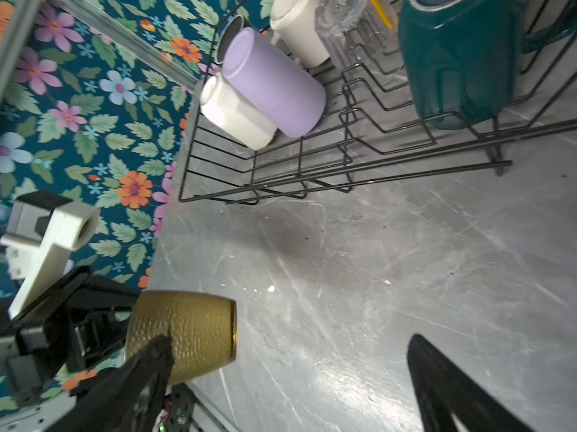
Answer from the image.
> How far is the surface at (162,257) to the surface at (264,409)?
about 18.2 inches
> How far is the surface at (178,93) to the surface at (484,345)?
about 37.5 inches
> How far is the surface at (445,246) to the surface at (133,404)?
about 10.3 inches
